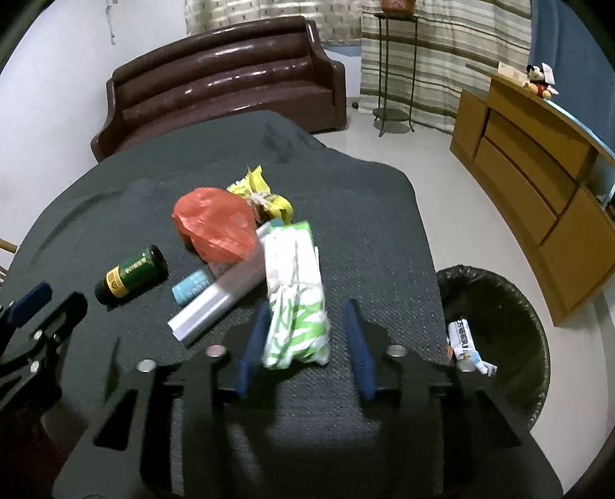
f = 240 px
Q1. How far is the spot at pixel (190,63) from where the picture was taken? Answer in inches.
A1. about 48.3 inches

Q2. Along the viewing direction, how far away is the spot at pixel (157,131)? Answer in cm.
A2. about 117.9 centimetres

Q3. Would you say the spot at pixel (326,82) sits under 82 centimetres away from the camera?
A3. no

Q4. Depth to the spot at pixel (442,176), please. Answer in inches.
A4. about 44.3 inches

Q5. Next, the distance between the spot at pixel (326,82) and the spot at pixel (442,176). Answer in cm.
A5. about 96.4 centimetres

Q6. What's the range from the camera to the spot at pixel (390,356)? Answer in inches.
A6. about 2.8 inches

